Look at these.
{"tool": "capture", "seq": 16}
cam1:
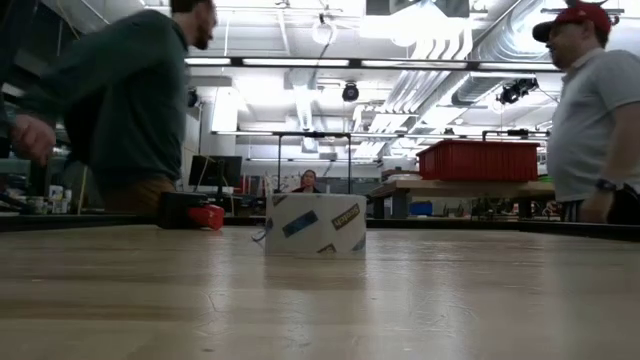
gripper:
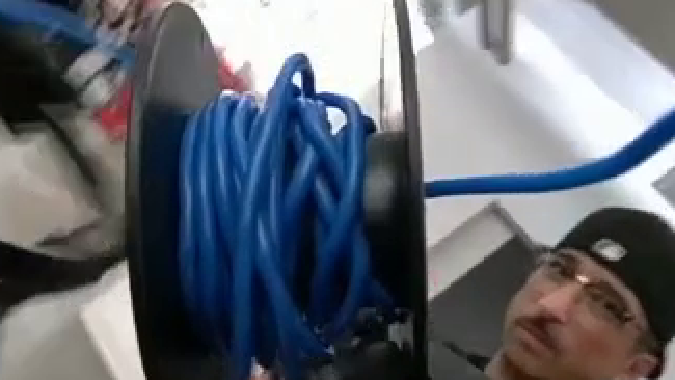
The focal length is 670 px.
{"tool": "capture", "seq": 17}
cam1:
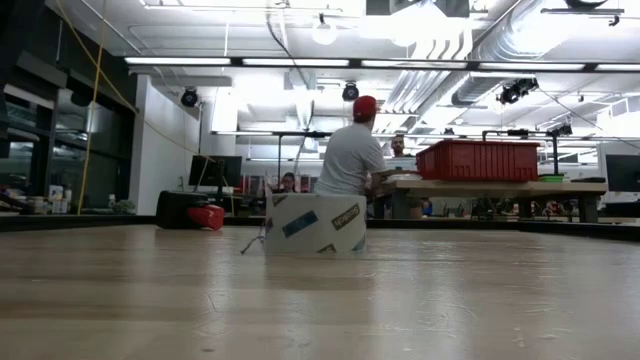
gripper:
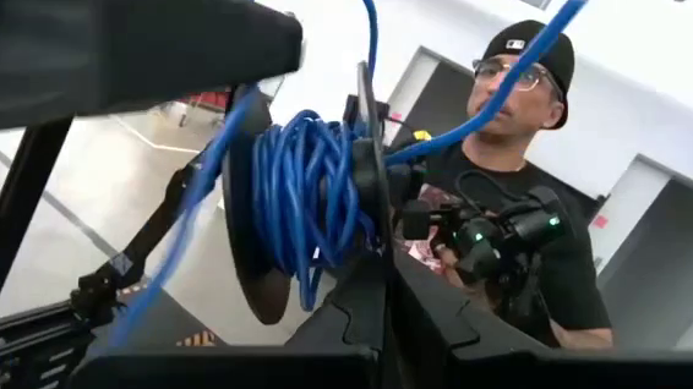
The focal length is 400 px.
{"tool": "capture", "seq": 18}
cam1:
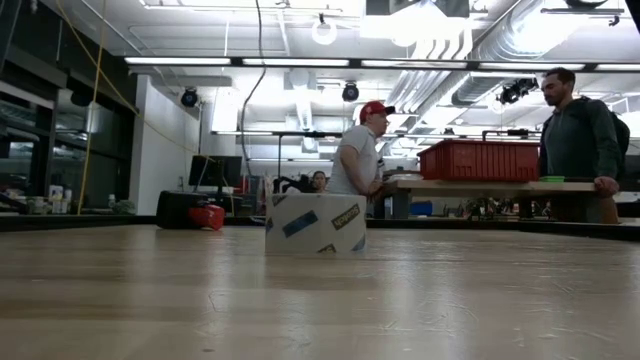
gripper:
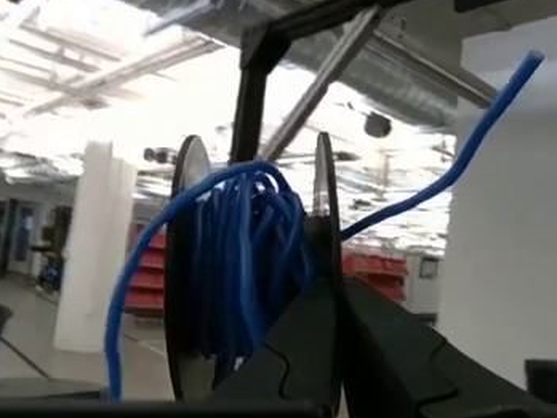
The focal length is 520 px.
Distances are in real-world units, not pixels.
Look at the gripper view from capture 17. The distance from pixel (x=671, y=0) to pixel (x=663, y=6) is 0.06 m.
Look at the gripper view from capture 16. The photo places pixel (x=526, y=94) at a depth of 3.55 m.
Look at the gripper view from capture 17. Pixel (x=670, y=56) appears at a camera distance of 2.71 m.
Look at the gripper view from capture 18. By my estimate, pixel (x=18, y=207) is 4.93 m from the camera.
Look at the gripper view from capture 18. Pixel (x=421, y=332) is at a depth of 0.08 m.
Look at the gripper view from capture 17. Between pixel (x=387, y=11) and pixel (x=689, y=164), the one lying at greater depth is pixel (x=387, y=11).
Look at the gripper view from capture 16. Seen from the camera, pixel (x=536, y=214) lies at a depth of 3.37 m.
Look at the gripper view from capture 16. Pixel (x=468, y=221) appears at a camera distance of 3.51 m.
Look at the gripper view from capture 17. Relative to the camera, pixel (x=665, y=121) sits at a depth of 2.76 m.
